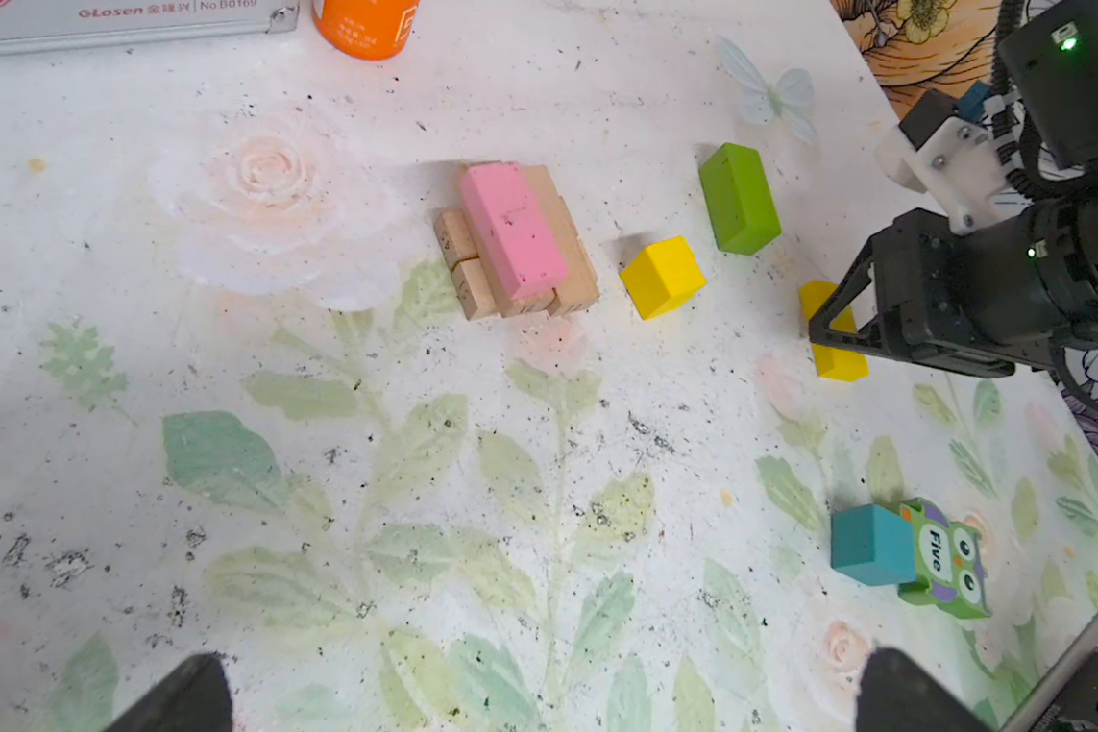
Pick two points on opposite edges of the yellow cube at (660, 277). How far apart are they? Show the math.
Physical size ≈ 4.1 cm
Endpoints: (630, 293), (695, 259)
Size in pixels = √((695 − 630)² + (293 − 259)²) = 73 px
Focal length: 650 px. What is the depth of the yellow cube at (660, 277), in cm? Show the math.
Depth = focal length × physical size / size in pixels = 650 × 4.1 / 73 = 36.5 cm
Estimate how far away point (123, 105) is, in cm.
28.9
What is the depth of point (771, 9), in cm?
58.5
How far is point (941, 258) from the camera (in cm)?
32.7
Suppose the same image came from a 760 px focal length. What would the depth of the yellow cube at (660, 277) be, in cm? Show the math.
Depth = focal length × physical size / size in pixels = 760 × 4.1 / 73 = 42.7 cm
